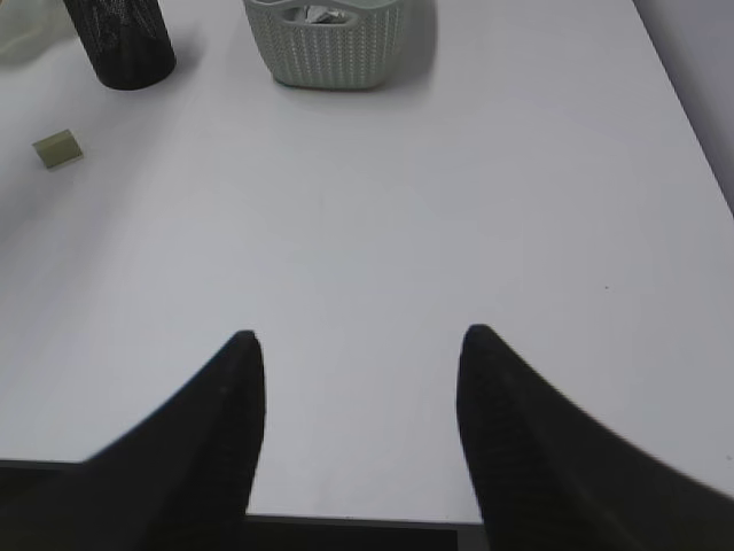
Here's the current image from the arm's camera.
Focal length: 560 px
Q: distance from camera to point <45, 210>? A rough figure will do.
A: 444 millimetres
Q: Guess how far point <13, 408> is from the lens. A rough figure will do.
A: 342 millimetres
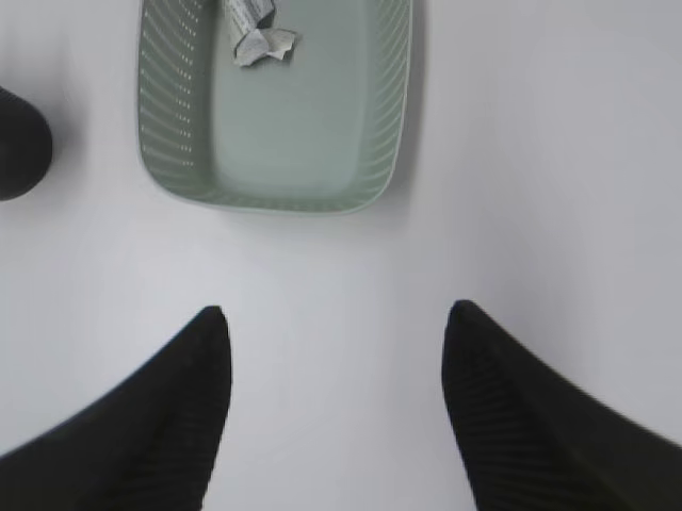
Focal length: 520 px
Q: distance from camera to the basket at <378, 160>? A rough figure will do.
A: 339 millimetres
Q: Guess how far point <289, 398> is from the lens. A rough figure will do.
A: 371 millimetres
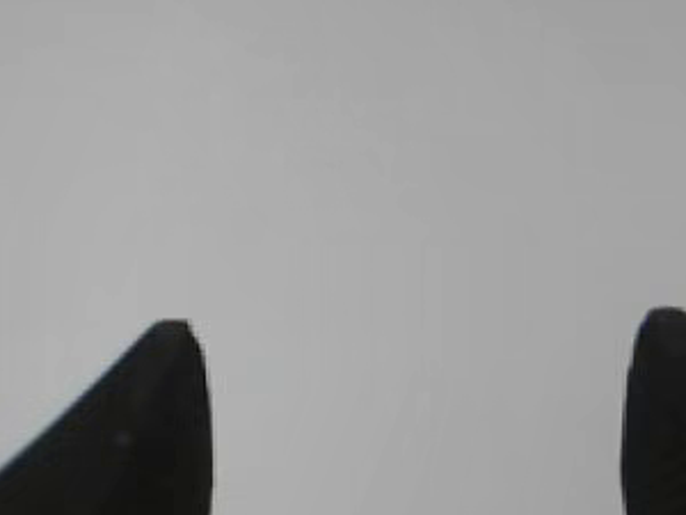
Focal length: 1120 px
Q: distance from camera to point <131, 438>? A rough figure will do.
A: 96 millimetres
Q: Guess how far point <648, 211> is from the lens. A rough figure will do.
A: 393 millimetres
